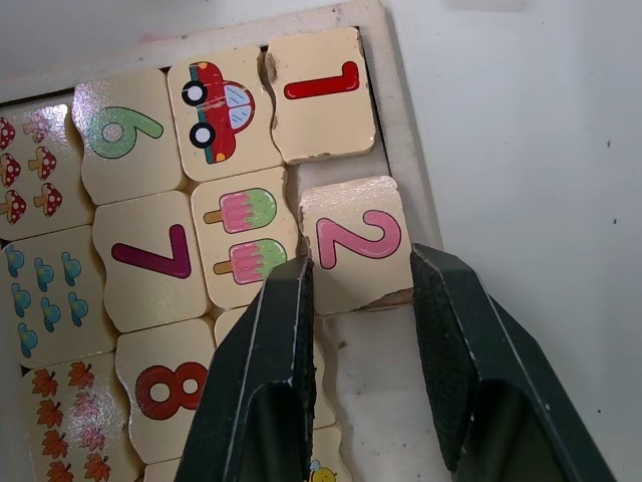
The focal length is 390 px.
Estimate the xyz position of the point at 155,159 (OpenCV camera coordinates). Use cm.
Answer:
(-4.6, -2.2, 10.8)

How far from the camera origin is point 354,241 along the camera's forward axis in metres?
0.098

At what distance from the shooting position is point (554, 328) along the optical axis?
0.352 ft

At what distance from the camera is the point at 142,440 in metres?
0.106

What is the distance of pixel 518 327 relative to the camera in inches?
2.63

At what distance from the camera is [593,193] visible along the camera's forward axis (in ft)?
0.354

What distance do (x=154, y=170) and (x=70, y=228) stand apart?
0.029 meters

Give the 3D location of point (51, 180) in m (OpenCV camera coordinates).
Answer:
(-0.076, -0.016, 0.109)

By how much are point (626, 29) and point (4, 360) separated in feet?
0.656

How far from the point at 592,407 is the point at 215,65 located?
0.462 feet

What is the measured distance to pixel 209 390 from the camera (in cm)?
6.0

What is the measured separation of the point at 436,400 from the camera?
0.080 meters

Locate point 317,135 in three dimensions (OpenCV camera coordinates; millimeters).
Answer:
(-1, -27, 105)

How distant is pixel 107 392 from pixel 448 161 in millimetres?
114

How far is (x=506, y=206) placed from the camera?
0.109m

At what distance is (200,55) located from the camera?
10.9 centimetres

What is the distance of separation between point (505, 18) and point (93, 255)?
0.134 metres

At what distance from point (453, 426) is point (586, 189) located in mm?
79
